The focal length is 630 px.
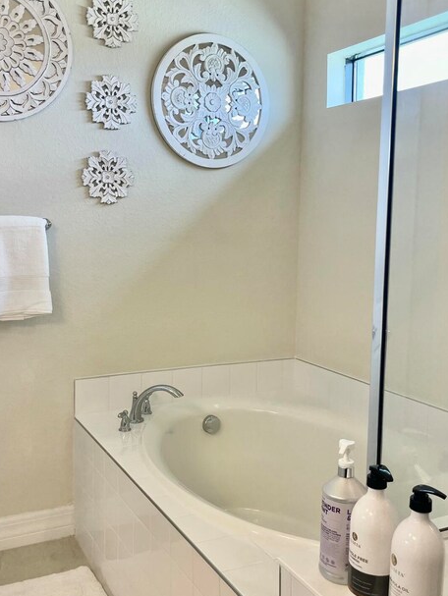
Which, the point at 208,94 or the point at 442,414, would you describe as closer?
the point at 442,414

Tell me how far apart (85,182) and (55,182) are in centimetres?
12

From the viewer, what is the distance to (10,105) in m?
2.26

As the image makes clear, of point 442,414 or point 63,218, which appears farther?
point 63,218

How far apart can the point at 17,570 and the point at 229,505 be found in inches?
32.4

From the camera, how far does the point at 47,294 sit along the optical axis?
2.30 m

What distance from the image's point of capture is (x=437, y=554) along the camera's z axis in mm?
1042

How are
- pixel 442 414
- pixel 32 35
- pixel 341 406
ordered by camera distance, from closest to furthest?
pixel 442 414 < pixel 32 35 < pixel 341 406

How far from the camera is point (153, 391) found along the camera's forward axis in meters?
2.39

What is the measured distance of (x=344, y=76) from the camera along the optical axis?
8.99 ft

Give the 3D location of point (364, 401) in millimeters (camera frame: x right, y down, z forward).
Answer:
(568, 416, 2588)

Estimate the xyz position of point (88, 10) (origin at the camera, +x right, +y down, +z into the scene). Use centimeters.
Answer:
(-51, -109, 234)

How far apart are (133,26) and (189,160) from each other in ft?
1.86

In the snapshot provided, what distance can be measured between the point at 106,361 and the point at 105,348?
58 millimetres

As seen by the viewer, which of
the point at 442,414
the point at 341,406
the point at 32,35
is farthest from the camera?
the point at 341,406

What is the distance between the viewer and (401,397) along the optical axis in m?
1.31

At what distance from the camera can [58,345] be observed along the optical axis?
2.47 m

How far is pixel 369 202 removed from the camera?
99.2 inches

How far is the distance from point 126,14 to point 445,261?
1753mm

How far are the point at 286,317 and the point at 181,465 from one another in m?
0.89

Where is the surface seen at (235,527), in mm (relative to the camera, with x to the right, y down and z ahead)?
(28, 591, 1649)

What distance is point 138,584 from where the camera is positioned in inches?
75.3
